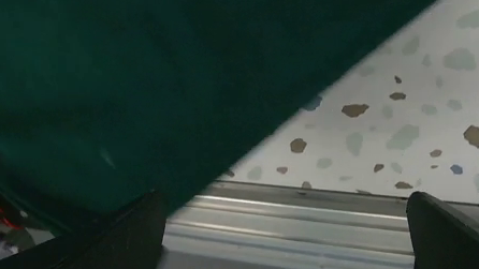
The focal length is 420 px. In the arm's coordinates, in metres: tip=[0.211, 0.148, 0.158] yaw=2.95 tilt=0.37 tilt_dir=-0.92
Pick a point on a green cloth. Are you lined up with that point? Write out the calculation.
Green cloth: at (132, 31)
Where the gripper would land: (353, 41)
Offset right in the image ≈ -0.156 m
Offset up in the image ≈ -0.008 m, after correcting for the viewing angle (in raw pixels, the point is above the landing spot)
Image right, in the arm's axes = (cos(yaw), sin(yaw)) = (cos(2.95), sin(2.95)) = (-0.982, 0.190)
Image up, in the arm's axes = (-sin(yaw), cos(yaw)) = (-0.190, -0.982)
Move = offset right × image right + offset up × image up = -0.156 × (-0.982, 0.190) + (-0.008) × (-0.190, -0.982) = (0.155, -0.022) m
Target = tip + move = (0.211, 0.148) + (0.155, -0.022) = (0.366, 0.126) m
Length of the move = √(0.155² + (-0.022)²) = 0.157 m
Lined up (within 0.02 m)? 0.157 ≥ 0.02, so no
